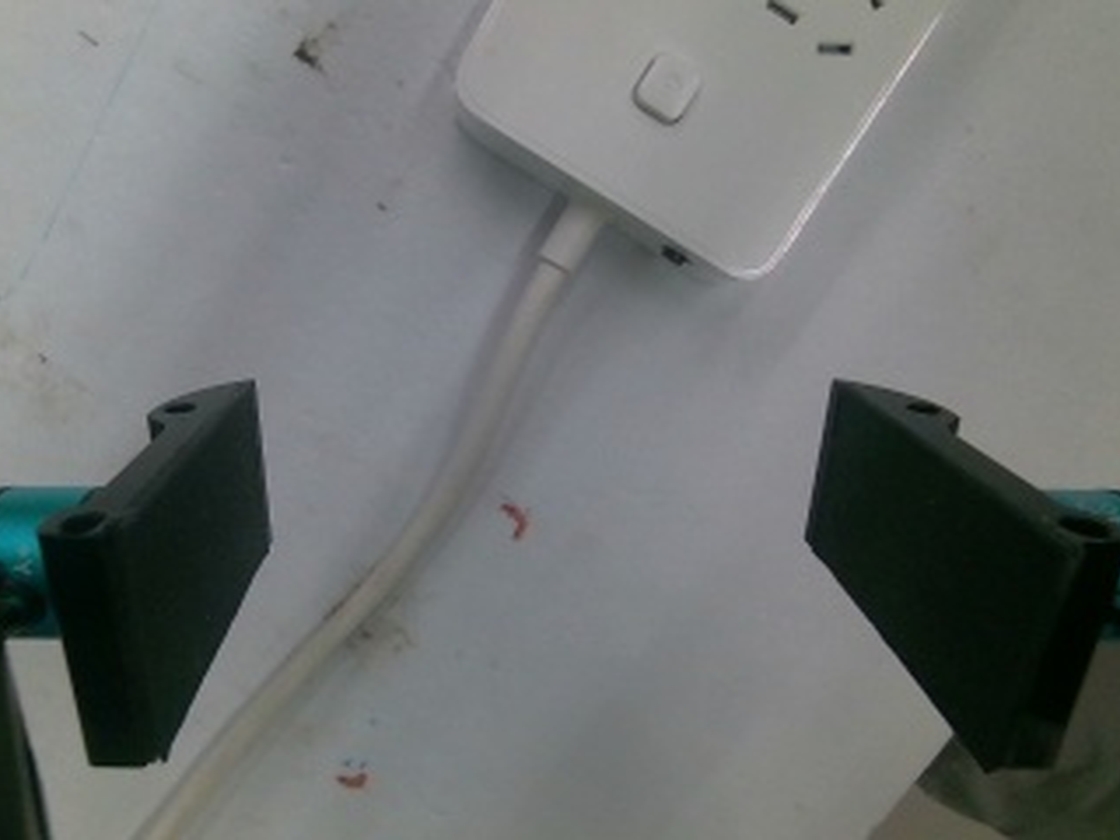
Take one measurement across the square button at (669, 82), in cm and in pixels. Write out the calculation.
True span ≈ 1.3 cm
Opposite edges: (652, 112), (684, 58)
Span in the image = √((684 - 652)² + (112 - 58)²) = 63 px
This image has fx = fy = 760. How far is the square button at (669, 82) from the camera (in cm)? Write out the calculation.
Distance = focal length · true span / span in the image = 760 · 1.3 / 63 = 15.7 cm
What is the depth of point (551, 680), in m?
0.223
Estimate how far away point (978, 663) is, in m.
0.077
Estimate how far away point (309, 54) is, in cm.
19.6
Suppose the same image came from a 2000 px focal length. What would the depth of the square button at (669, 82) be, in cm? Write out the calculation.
Distance = focal length · true span / span in the image = 2000 · 1.3 / 63 = 41.3 cm
